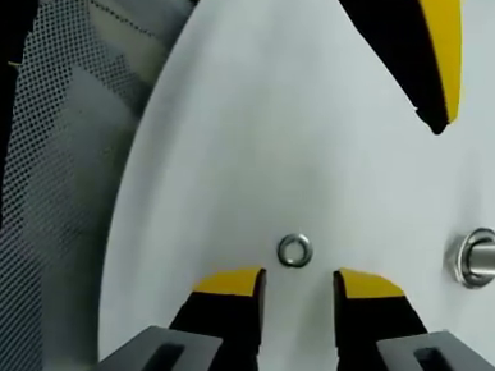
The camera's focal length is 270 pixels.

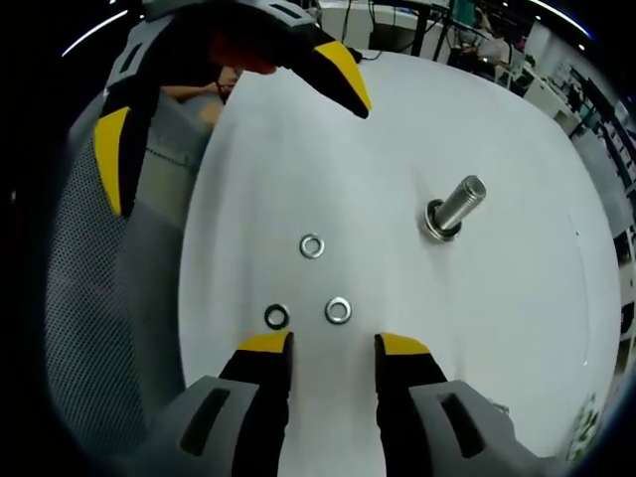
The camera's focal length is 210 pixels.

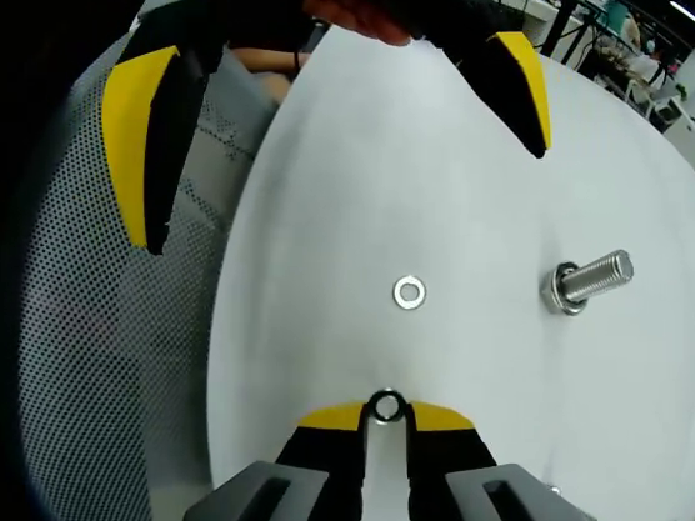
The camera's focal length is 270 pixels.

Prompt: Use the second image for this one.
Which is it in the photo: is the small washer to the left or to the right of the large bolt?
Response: left

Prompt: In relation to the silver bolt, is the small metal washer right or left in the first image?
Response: left

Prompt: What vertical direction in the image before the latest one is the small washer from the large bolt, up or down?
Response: down

